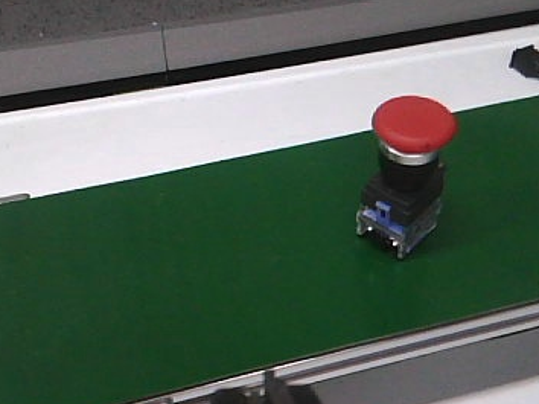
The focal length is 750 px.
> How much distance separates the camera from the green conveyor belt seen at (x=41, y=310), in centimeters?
37.6 cm
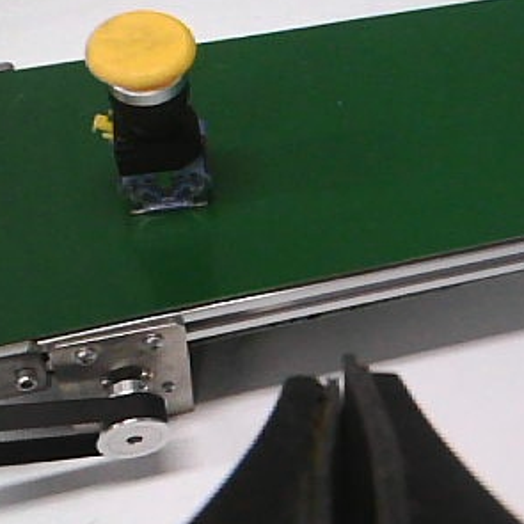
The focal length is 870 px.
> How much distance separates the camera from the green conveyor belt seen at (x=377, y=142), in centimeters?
38.8 cm
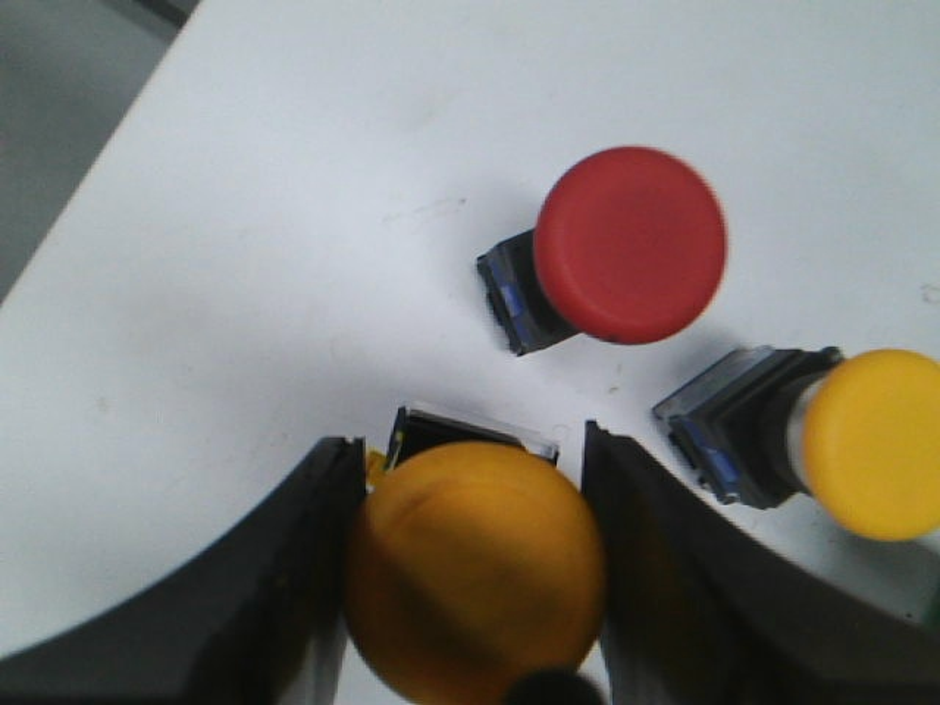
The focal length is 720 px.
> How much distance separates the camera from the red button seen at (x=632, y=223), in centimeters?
13.2 cm
